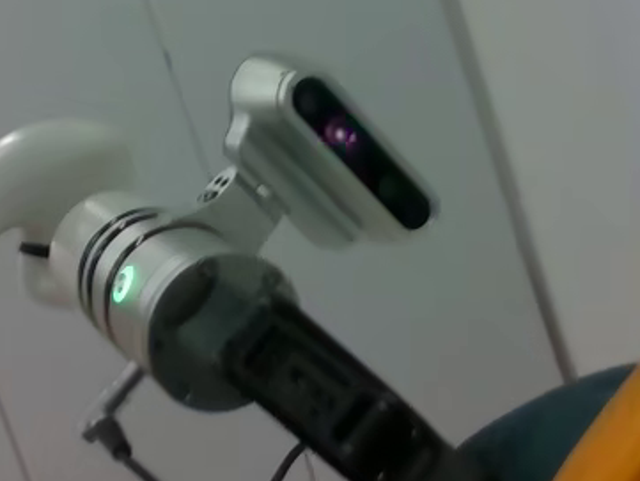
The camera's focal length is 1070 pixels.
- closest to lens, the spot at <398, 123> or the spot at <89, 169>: The spot at <89, 169>
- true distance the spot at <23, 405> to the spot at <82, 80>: 0.5 meters
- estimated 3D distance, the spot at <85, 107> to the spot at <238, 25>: 0.2 meters
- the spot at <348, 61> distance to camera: 1.2 meters
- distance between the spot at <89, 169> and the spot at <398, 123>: 0.8 meters
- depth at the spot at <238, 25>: 1.2 meters
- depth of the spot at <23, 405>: 1.4 meters
